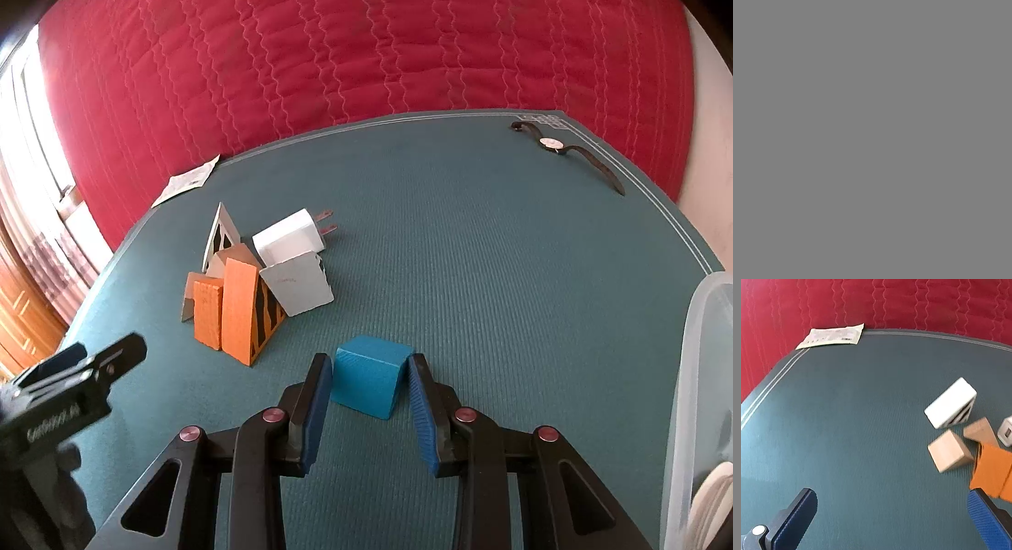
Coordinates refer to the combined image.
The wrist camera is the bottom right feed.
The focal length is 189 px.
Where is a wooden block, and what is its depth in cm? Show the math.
Position in the image: (949, 452)
Edges: (939, 436), (958, 467)
Apparent size = sqrt((958 - 939)**2 + (467 - 436)**2) = 36 px
Actual size ~ 3.3 cm
Distance = focal length * actual size / apparent size = 189 * 3.3 / 36 = 17.3 cm
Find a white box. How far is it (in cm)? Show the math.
Position in the image: (950, 404)
Edges: (941, 394), (965, 421)
Apparent size = sqrt((965 - 941)**2 + (421 - 394)**2) = 36 px
Actual size ~ 3.9 cm
Distance = focal length * actual size / apparent size = 189 * 3.9 / 36 = 20.5 cm
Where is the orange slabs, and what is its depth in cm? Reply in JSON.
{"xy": [1005, 471], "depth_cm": 13.9}
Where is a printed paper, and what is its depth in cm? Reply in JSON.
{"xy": [831, 338], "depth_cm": 36.3}
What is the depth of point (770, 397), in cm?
24.1
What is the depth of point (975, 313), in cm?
35.4
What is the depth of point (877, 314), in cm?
38.6
